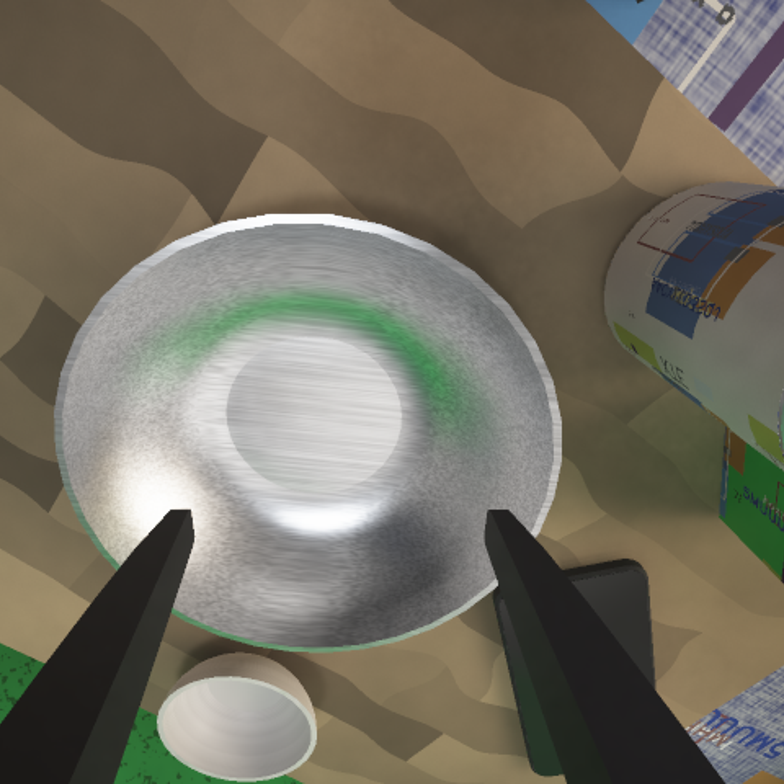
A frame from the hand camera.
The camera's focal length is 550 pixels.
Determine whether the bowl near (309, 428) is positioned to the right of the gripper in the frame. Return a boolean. False
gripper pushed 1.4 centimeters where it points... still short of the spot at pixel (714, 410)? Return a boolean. True
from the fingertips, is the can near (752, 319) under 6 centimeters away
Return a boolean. False
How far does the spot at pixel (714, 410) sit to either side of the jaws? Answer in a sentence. The horizontal offset in the image from the tool tip to the spot at pixel (714, 410) is 11 centimeters to the right.
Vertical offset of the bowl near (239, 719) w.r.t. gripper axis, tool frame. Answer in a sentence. To line the gripper up with the bowl near (239, 719) in its own frame, it must move 22 centimeters down.
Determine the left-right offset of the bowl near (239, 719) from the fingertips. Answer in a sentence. The lateral move that lines the hand up with the bowl near (239, 719) is 6 centimeters to the left.
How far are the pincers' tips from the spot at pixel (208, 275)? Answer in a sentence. The spot at pixel (208, 275) lies roughly 10 centimeters from the fingertips.
